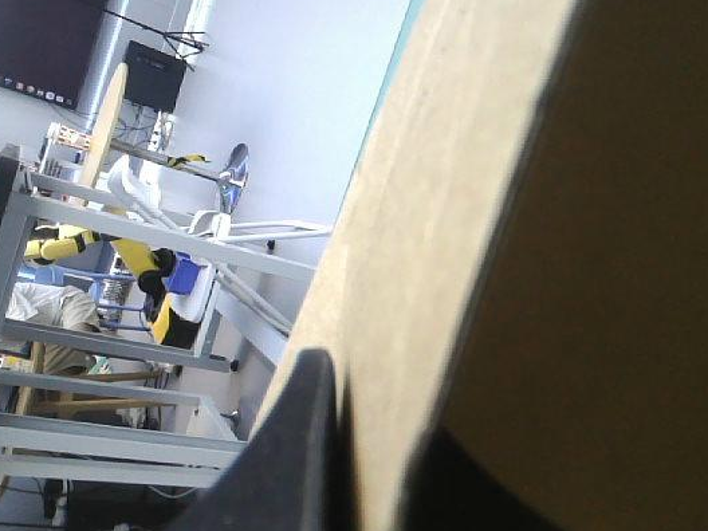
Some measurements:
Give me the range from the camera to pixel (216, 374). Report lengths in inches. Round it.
131 in
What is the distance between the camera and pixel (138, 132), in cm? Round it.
529 cm
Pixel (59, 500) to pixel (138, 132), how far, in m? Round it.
3.62 m
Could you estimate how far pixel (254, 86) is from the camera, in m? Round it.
3.95 m
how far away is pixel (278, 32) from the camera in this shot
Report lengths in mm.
3835 mm
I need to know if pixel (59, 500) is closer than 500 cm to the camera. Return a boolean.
true
